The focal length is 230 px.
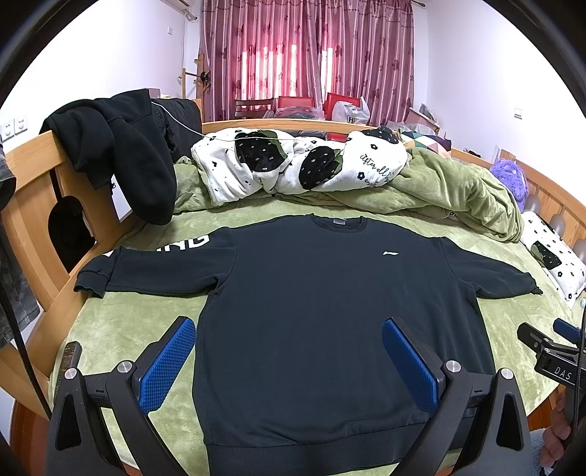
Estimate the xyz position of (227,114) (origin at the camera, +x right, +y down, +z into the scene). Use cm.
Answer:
(-65.3, -147.7, 197.7)

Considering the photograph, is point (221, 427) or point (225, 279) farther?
point (225, 279)

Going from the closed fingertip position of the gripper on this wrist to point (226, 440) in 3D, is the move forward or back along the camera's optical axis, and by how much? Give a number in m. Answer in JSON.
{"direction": "forward", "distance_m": 0.069}

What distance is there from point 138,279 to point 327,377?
1.407ft

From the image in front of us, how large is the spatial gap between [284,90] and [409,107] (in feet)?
4.661

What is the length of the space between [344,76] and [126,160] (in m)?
2.325

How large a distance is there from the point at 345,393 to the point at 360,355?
0.070 metres

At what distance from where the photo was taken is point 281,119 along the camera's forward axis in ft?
3.056

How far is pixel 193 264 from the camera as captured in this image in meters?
0.454

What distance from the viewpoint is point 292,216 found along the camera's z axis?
656 mm

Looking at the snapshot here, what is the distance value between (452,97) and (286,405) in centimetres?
266.3

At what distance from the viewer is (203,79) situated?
1.741 meters

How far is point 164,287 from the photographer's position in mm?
404

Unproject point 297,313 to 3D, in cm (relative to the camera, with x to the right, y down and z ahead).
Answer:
(1.4, 10.3, 38.1)

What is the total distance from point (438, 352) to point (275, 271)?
1.166 feet

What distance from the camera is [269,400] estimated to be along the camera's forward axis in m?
0.256

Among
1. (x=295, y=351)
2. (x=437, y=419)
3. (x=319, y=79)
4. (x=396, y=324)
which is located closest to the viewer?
(x=437, y=419)

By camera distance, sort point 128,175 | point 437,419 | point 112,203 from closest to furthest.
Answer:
point 437,419
point 128,175
point 112,203

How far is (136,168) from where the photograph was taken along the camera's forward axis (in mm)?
388

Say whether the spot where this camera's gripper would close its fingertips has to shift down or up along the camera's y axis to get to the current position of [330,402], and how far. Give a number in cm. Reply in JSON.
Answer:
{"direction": "down", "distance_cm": 16.5}

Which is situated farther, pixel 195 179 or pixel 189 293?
pixel 195 179

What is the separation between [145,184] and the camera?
1.354ft

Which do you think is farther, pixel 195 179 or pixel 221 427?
pixel 195 179

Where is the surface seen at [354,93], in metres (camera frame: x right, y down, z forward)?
(0.688, -1.701, 1.854)

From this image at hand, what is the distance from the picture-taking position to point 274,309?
0.387 metres

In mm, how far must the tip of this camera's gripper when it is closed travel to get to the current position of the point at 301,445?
214

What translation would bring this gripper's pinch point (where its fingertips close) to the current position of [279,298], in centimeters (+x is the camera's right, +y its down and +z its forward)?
(-1.8, 4.6, 27.7)
